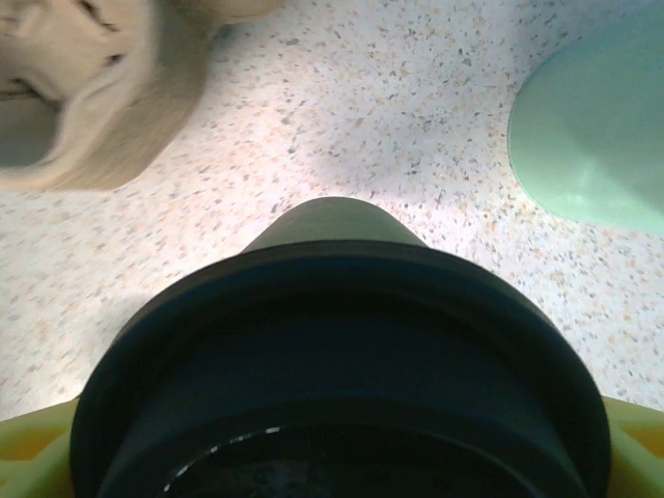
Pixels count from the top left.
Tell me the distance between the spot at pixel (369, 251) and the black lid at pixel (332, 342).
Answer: 14 millimetres.
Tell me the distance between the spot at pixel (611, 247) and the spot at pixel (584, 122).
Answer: 123 millimetres.
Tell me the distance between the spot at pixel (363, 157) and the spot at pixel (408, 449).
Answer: 202 millimetres.
